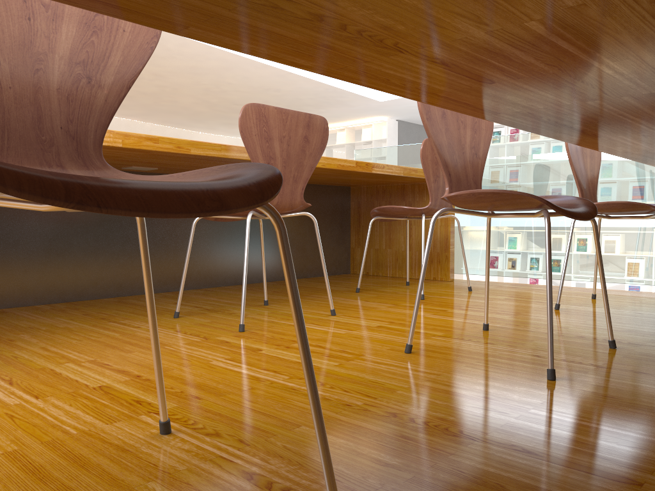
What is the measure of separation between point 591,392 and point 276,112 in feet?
3.89

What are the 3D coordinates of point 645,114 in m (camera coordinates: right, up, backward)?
(0.67, 0.28, -1.20)

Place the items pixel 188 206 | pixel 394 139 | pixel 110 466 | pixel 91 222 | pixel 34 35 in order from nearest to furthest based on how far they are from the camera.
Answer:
1. pixel 188 206
2. pixel 34 35
3. pixel 110 466
4. pixel 91 222
5. pixel 394 139

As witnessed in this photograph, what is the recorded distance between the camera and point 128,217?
2.52 meters

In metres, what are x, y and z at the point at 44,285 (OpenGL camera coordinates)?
(-1.13, -0.16, -2.27)

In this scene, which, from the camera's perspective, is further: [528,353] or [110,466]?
[528,353]

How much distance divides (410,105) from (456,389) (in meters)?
9.07

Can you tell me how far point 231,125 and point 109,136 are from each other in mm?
10452

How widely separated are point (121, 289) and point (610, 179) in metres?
2.35

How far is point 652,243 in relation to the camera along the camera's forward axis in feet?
8.68

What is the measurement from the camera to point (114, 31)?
79 cm

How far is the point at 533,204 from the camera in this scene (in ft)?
4.20

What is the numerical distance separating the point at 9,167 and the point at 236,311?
1.71 m

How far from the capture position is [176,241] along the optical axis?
8.88 feet

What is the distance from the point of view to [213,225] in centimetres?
285

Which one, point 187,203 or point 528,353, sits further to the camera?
point 528,353

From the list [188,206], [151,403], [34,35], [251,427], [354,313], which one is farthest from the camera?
[354,313]

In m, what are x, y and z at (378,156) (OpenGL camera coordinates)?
(0.32, 0.56, -3.57)

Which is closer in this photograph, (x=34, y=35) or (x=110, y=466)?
(x=34, y=35)

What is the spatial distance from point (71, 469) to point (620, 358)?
1.21 meters

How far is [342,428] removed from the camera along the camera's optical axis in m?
0.90

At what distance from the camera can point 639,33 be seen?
2.25 ft

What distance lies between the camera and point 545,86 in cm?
96
